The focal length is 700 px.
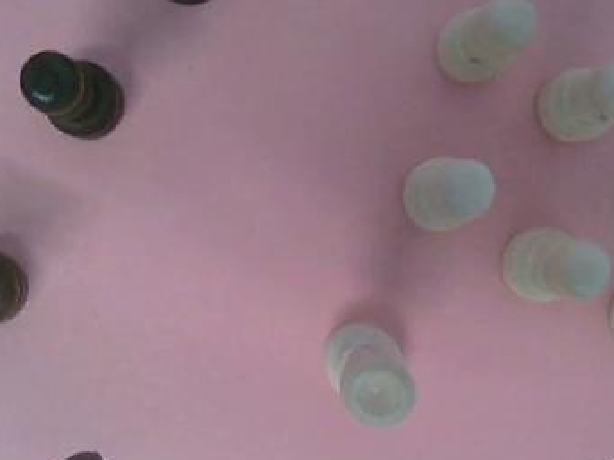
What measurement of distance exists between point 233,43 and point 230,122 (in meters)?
0.02

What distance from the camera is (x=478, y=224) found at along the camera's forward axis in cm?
15.4

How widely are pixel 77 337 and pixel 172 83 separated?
0.189 ft

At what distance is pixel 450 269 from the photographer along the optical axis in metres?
0.15

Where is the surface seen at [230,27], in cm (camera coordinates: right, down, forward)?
(-1.6, -4.3, 15.1)

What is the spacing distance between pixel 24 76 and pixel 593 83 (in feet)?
0.34

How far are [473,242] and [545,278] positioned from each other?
2.1 cm

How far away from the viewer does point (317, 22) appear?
152mm

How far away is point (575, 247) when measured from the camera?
13.0 centimetres

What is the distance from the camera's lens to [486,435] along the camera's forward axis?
0.508 ft

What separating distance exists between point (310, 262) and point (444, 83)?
0.160 ft

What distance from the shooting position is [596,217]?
0.15 metres

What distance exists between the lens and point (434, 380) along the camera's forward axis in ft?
0.51

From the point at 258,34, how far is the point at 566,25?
0.07 m

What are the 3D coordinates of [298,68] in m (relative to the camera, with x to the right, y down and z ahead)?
(-0.002, -0.034, 0.152)

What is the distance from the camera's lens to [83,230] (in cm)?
15.1

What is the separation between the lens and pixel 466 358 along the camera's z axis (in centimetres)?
15.4

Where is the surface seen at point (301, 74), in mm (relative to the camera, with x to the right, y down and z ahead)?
(-1, -33, 152)
